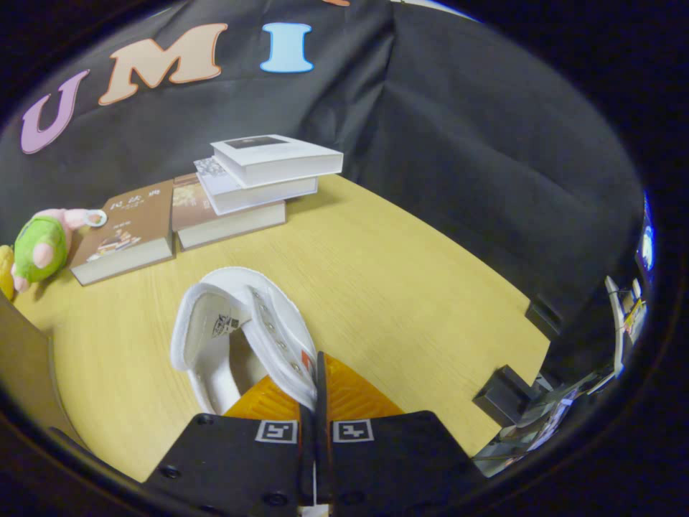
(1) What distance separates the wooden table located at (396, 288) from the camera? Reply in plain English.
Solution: Depth: 285 mm.
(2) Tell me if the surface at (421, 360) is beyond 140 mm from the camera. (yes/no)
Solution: yes
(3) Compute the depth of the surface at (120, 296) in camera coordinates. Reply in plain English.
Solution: 189 mm, roughly.
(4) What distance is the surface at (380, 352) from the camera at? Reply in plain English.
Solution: Estimated at 213 mm.
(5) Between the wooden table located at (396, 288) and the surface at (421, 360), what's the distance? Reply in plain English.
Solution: Approximately 108 mm.
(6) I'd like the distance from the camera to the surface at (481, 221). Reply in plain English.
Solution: It's about 707 mm away.
